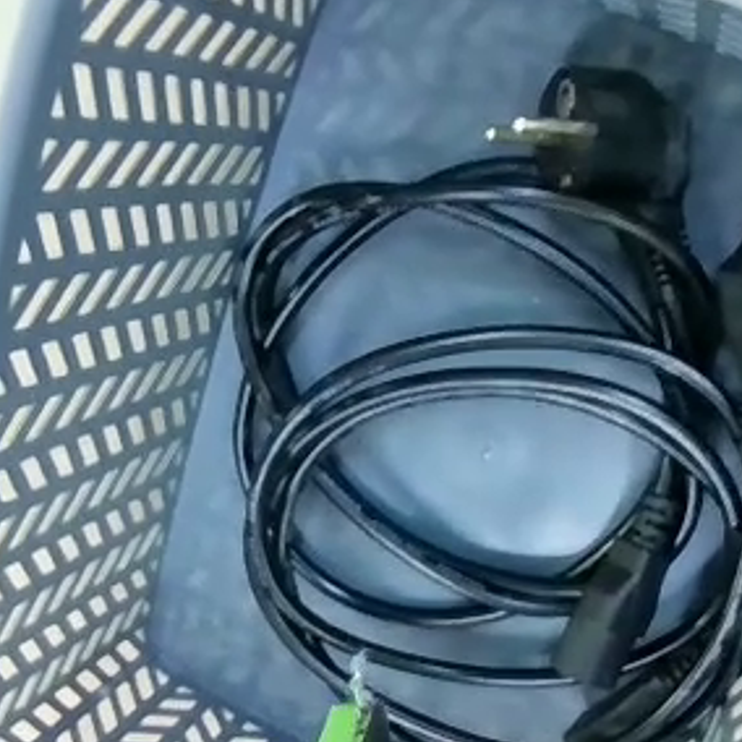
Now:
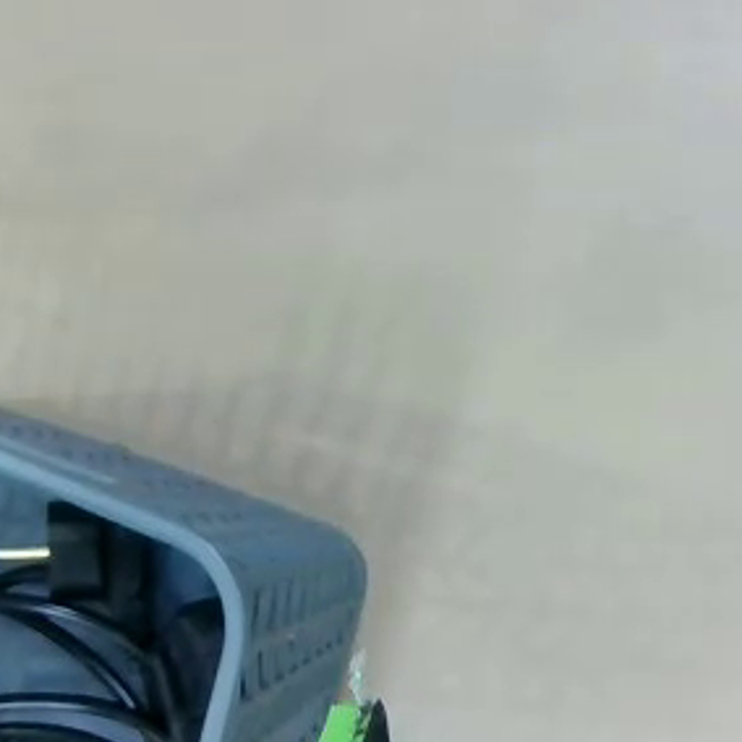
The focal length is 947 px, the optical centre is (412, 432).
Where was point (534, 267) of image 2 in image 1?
out of view
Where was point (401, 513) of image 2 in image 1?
out of view
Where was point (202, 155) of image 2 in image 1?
out of view
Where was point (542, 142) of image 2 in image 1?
out of view
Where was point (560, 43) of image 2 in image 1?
out of view
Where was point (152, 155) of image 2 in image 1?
out of view
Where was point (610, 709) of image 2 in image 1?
out of view
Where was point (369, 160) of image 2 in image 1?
out of view
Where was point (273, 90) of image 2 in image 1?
out of view
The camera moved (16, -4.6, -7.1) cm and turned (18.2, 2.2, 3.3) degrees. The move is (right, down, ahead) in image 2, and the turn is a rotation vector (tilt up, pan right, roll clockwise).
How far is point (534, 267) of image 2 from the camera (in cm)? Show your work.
In image 1: out of view, so can't triangulate
Estimated depth: about 31.9 cm
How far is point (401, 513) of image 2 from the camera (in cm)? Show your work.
In image 1: out of view, so can't triangulate
Estimated depth: about 32.8 cm
